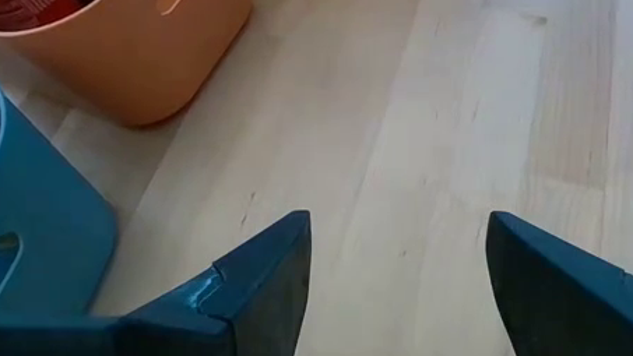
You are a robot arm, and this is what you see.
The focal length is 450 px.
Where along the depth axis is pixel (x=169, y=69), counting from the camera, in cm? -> 29.0
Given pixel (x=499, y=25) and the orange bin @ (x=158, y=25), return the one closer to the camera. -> orange bin @ (x=158, y=25)
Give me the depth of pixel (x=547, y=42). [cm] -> 30.6
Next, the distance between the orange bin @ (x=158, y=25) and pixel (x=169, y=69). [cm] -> 3.5
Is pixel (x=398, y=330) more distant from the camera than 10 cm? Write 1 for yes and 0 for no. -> 1
